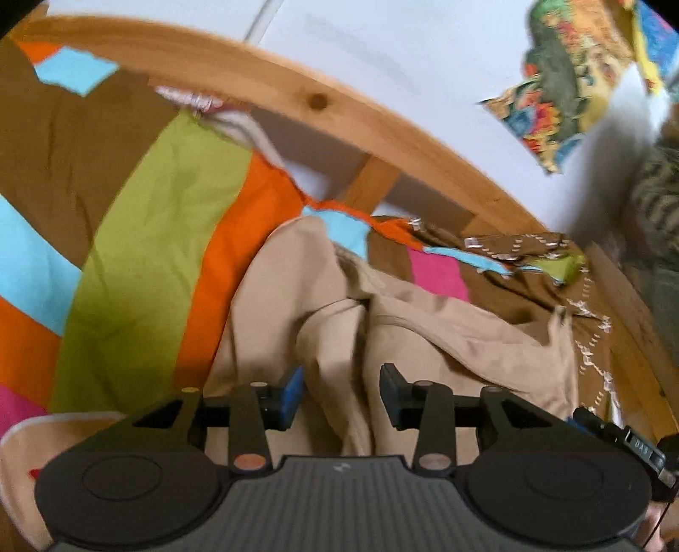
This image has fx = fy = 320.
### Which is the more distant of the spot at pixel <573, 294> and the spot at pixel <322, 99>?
spot at pixel <573, 294>

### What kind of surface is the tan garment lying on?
A multicoloured patterned fabric cover.

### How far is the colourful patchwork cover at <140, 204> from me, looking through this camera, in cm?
16.5

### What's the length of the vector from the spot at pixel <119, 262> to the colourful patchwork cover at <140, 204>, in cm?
4.0

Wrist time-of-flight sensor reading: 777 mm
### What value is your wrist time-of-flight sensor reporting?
My wrist time-of-flight sensor is reporting 777 mm.

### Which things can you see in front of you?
I can see a crumpled tan garment, a multicoloured fabric cover, a curved wooden frame, some floral fabric, a dark device at the right and my black gripper.

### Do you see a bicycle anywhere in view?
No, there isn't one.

